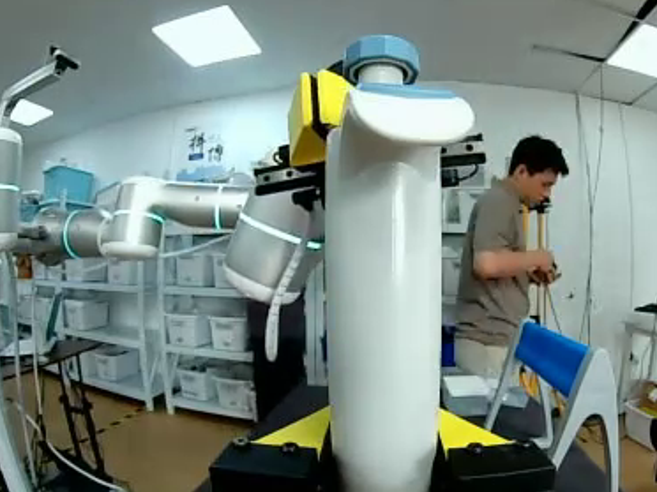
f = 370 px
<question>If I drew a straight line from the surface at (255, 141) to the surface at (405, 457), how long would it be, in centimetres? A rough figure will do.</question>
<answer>312 cm</answer>
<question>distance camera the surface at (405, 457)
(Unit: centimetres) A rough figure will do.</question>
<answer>8 cm</answer>
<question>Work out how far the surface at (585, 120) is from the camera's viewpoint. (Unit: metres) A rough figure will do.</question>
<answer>2.42 m</answer>
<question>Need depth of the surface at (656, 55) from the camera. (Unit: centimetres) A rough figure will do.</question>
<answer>154 cm</answer>
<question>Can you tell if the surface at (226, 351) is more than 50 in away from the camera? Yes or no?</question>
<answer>yes</answer>
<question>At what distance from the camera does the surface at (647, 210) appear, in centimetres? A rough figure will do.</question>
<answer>226 cm</answer>
